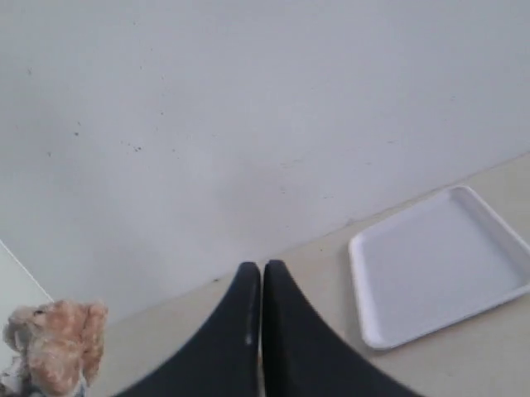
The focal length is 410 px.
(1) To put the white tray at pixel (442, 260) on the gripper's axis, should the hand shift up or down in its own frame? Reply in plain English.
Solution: In the gripper's own frame, the vertical direction toward the white tray at pixel (442, 260) is down.
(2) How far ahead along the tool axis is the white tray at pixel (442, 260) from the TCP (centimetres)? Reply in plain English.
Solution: Depth-wise, along the approach, the white tray at pixel (442, 260) lies in front of the fingers by 33.0 cm.
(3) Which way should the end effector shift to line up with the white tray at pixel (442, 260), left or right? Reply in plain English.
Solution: Horizontally, the white tray at pixel (442, 260) is offset from the gripper to the right.
